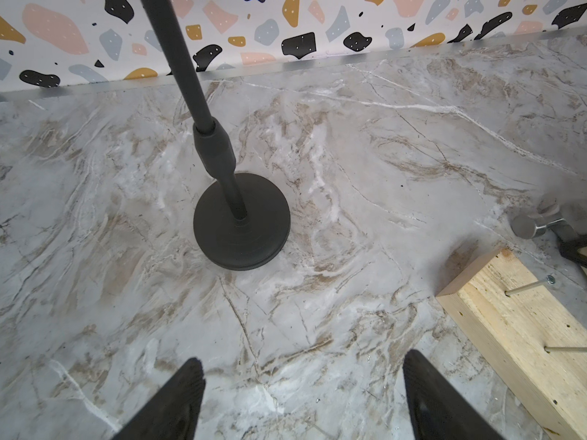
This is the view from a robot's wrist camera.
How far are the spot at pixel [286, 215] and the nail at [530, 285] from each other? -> roughly 25.2 cm
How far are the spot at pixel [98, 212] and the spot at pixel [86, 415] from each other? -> roughly 19.8 cm
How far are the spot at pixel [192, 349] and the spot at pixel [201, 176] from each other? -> roughly 19.0 cm
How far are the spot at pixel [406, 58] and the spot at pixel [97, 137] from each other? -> roughly 47.5 cm
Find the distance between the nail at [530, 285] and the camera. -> roughly 23.7 cm
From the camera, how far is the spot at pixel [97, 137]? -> roughly 33.9 cm
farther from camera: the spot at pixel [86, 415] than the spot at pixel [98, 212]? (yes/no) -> no
